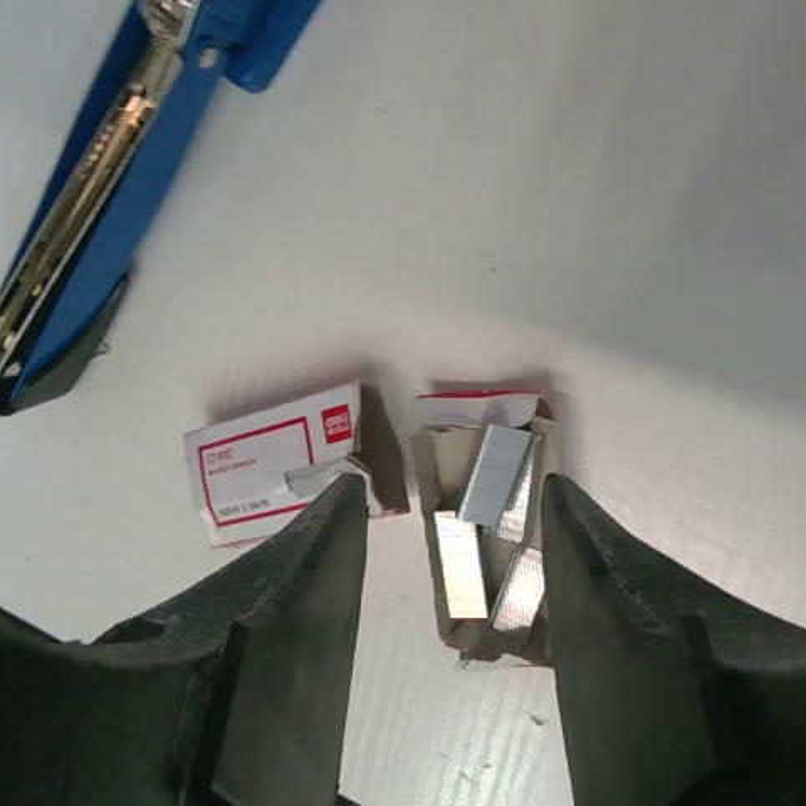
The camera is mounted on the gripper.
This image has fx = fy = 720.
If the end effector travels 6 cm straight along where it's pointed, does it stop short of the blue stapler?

Yes

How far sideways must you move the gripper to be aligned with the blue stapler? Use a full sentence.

The left-right offset of the blue stapler with respect to the end effector is 6.5 cm left.

